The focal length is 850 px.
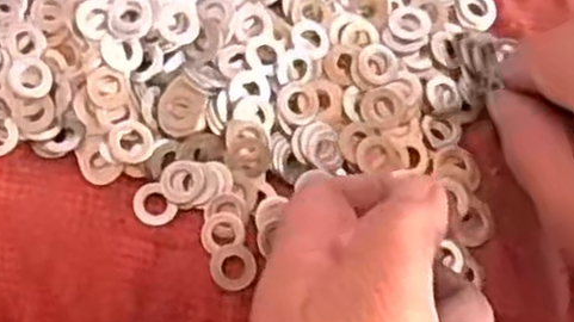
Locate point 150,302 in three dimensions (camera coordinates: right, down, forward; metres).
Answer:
(-0.047, 0.049, 0.292)

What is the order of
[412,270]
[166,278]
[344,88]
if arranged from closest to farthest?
1. [412,270]
2. [166,278]
3. [344,88]

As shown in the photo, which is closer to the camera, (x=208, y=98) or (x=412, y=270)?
(x=412, y=270)

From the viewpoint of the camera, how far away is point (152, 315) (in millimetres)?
292

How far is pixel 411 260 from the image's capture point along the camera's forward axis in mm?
229

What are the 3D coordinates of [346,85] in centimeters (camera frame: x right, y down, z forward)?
(2.2, -2.8, 32.5)

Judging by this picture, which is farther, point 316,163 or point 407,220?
point 316,163

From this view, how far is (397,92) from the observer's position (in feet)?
1.066

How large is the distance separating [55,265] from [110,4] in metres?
0.096

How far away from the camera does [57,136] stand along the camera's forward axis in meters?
0.301

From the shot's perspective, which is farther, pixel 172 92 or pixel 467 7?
pixel 467 7

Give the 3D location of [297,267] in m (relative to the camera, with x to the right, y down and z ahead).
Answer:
(0.003, 0.030, 0.248)

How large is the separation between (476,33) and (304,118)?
0.077 m

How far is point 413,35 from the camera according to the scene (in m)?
0.334

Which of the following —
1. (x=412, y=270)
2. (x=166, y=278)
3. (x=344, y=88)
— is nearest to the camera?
(x=412, y=270)

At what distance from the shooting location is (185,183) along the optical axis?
0.988 ft

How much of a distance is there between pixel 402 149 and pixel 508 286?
0.061 metres

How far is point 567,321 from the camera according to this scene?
31.8 cm

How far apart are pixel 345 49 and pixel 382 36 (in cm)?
1.6

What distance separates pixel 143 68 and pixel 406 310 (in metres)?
0.136

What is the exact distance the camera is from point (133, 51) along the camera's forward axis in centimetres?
30.1

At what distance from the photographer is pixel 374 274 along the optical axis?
0.739 ft

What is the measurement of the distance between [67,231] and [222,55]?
0.086m
